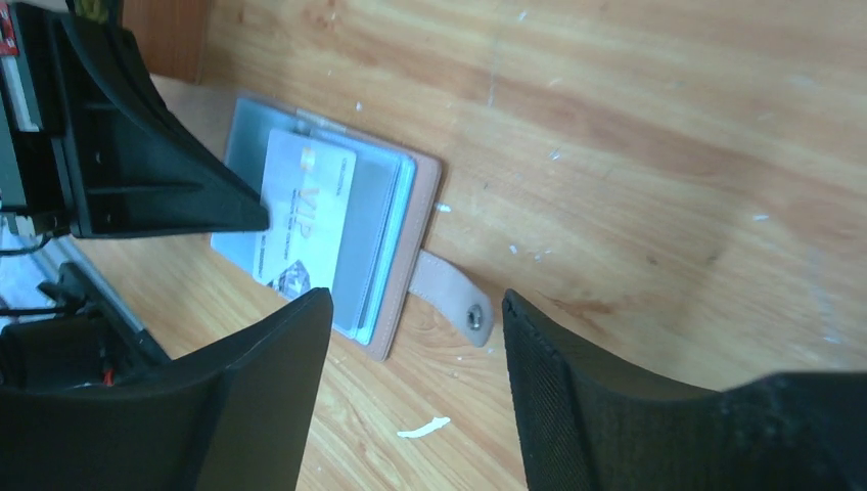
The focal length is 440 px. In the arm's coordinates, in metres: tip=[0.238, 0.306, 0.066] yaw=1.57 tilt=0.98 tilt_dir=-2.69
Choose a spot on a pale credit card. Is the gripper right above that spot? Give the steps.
Pale credit card: at (308, 166)
Where the gripper would land: (473, 287)
Error right in the image ≈ -0.087 m
Error up in the image ≈ 0.057 m
Image right, in the arm's axes = (cos(yaw), sin(yaw)) = (cos(1.57), sin(1.57)) = (0.001, 1.000)
Image up, in the arm's axes = (-sin(yaw), cos(yaw)) = (-1.000, 0.001)
Move = error right · image right + error up · image up = -0.087 · (0.001, 1.000) + 0.057 · (-1.000, 0.001) = (-0.057, -0.087) m
Target = tip + move = (0.238, 0.306) + (-0.057, -0.087) = (0.181, 0.219) m
Distance to move = √((-0.057)² + (-0.087)²) = 0.104 m
Lined up (within 0.02 m)? 0.104 ≥ 0.02, so no
